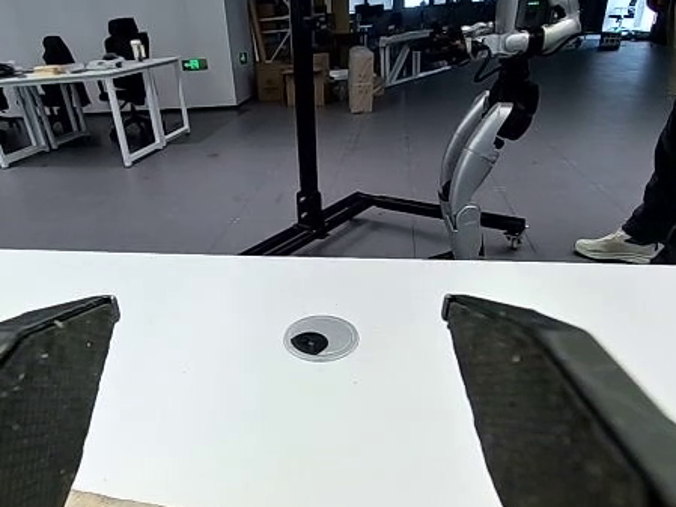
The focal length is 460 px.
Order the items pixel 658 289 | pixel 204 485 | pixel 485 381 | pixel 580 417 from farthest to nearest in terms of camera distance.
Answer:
pixel 658 289 > pixel 204 485 > pixel 485 381 > pixel 580 417

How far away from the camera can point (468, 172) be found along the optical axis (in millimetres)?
1559

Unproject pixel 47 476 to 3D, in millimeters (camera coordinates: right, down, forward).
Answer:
(-46, 35, 66)

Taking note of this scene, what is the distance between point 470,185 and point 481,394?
5.127 feet

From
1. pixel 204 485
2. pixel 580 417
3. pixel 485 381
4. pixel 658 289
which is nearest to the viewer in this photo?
pixel 580 417

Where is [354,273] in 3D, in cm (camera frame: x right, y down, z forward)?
(1.5, 1.9, 44.6)

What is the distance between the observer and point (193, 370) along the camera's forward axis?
32.3 centimetres

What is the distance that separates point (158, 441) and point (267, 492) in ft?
0.26

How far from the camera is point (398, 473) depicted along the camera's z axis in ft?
0.82

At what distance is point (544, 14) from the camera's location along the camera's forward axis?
4.550 ft

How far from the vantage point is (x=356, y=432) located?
0.27 metres

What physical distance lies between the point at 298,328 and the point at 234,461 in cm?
13.0

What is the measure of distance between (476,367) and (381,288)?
33.2 cm

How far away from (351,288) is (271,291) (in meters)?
0.07

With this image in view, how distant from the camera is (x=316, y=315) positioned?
1.258 ft

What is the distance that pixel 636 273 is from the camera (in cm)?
42.8

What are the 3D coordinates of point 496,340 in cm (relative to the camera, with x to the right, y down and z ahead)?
(2.7, 1.5, 8.2)

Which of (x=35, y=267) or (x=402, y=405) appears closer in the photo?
(x=402, y=405)

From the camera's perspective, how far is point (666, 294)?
0.40 m

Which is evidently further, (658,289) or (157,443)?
(658,289)

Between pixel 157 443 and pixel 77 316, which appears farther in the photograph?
pixel 157 443

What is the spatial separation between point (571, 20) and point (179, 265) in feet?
4.33

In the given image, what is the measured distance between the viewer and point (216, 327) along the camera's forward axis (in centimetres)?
37.0
